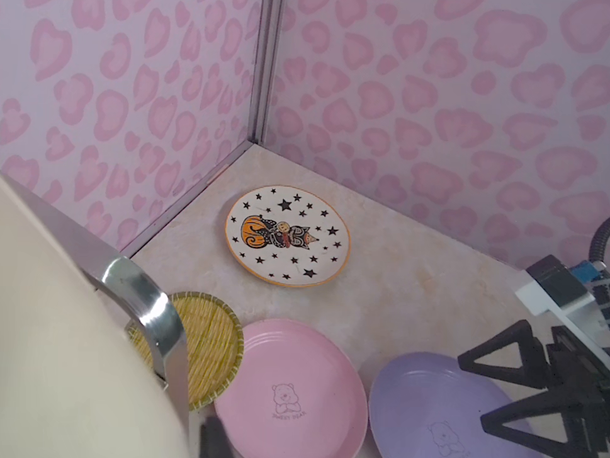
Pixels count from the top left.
Guess how far the point at x=513, y=231 is from the lens. Roughly is fine. Reply in plain English.
The point at x=513, y=231 sits 90 cm from the camera.
How far is the point at x=133, y=300 from where the picture was taken? Roughly is fine. Reply in plain English.
Measured from the camera, the point at x=133, y=300 is 20 cm away.
What's the depth of the point at x=321, y=186 in this frame? Roughly is fine. Reply in plain English.
Seen from the camera, the point at x=321, y=186 lies at a depth of 91 cm.
Estimate the camera's range to the point at x=405, y=150. Roughly is fine. Reply in plain English.
The camera sees the point at x=405, y=150 at a depth of 89 cm.
What is the distance between the camera and the point at x=94, y=28? Roughly is fine. Reply in plain English.
The point at x=94, y=28 has a depth from the camera of 46 cm.
Estimate how far from the lens the point at x=318, y=221 is. Roughly is fine. Reply in plain English.
In this image, the depth of the point at x=318, y=221 is roughly 82 cm.
Check whether the distance from the camera to the point at x=520, y=239 exceeds 110 cm. (Y/N)
N
Kindly provide the distance between the point at x=133, y=300 and the point at x=94, y=28. Roughly is fine. Reply in plain English.
A string stretched from the point at x=133, y=300 to the point at x=94, y=28 would measure 41 cm.
